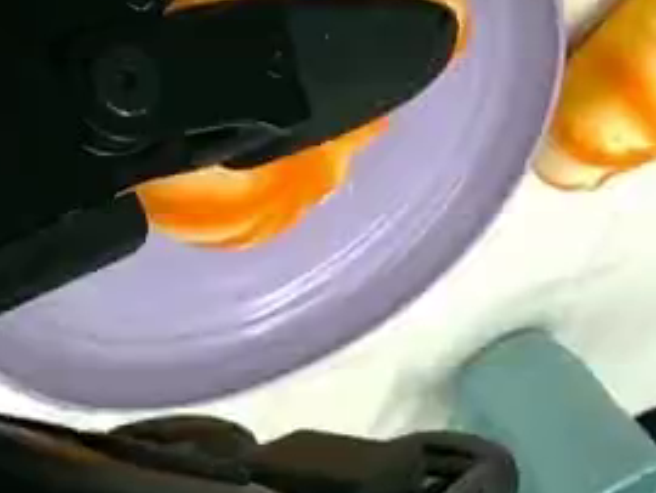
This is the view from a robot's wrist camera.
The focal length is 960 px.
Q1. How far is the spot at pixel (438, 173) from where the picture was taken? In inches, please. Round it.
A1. 13 in

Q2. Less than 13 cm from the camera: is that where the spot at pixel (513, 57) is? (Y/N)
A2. N

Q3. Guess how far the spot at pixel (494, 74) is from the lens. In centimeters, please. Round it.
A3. 30 cm

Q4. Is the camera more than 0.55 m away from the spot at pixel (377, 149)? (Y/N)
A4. N

